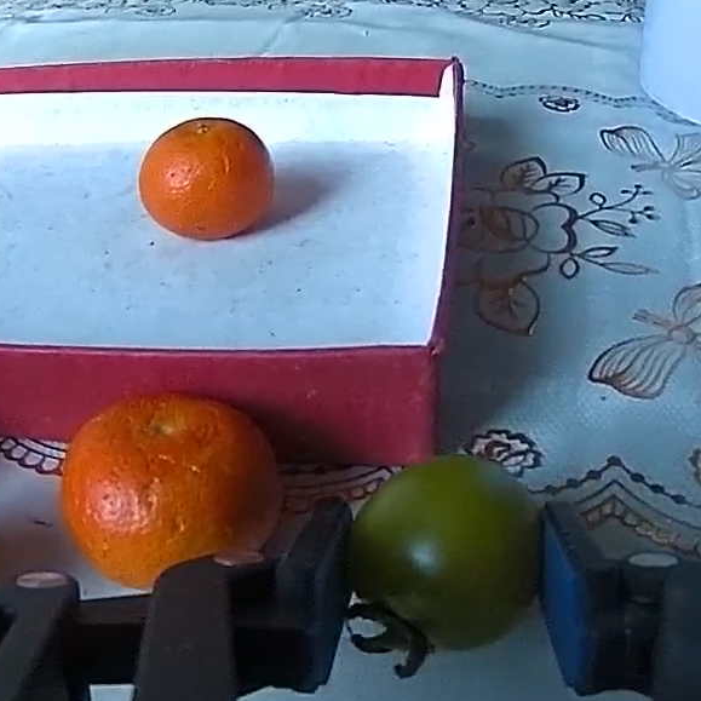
Quick one: depth of the orange at <164, 481>?
(A) 261 mm (B) 424 mm (C) 689 mm (D) 161 mm
(D) 161 mm
Would you say the green tomato at <446, 546> is wider than 40 mm?
(A) Yes (B) No
(B) No
How far away from the viewer does the green tomato at <446, 546> sit?
(A) 124 mm (B) 52 mm (C) 80 mm (D) 192 mm
(A) 124 mm
How far is the green tomato at <446, 546> from the orange at <164, 481>?
(A) 30 mm (B) 64 mm (C) 14 mm
(B) 64 mm
